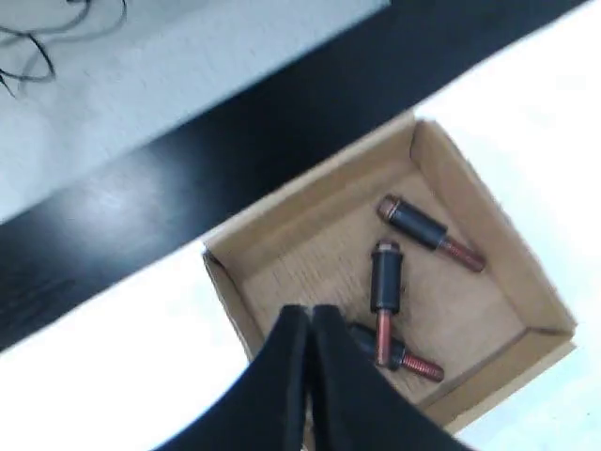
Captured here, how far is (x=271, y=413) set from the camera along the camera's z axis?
6.9 centimetres

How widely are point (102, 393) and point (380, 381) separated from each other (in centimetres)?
29.1

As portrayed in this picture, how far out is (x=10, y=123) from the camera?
1.085 m

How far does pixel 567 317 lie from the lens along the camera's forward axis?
10.65 inches

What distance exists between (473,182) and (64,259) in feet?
0.936

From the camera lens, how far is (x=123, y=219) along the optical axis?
0.341 metres

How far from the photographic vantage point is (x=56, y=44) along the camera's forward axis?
1141mm

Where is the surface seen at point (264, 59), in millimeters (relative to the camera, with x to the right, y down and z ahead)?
(-86, -340, 1086)

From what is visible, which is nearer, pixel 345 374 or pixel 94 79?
pixel 345 374

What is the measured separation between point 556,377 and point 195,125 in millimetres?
310

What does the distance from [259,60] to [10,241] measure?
0.838 meters

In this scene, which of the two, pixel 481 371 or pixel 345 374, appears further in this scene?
pixel 481 371

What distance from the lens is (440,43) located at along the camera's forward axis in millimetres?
363

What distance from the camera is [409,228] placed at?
12.38 inches

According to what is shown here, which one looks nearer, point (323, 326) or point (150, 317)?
point (323, 326)

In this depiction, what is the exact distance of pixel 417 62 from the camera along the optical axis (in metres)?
0.361

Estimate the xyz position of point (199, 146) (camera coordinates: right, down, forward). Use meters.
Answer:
(-0.077, -0.045, 0.353)
